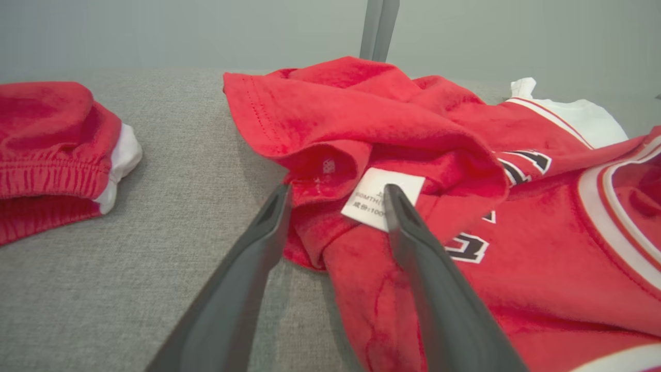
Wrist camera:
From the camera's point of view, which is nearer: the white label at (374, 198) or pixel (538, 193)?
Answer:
the white label at (374, 198)
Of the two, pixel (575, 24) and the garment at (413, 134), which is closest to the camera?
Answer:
the garment at (413, 134)
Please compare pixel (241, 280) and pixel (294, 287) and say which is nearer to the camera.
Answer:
pixel (241, 280)
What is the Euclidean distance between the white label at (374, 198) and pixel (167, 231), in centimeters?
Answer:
~11.5 cm
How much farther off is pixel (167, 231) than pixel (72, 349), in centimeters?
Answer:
~3.7 cm
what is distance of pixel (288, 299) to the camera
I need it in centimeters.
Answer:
~12.0 cm
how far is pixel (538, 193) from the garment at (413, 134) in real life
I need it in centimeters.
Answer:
~11.6 cm
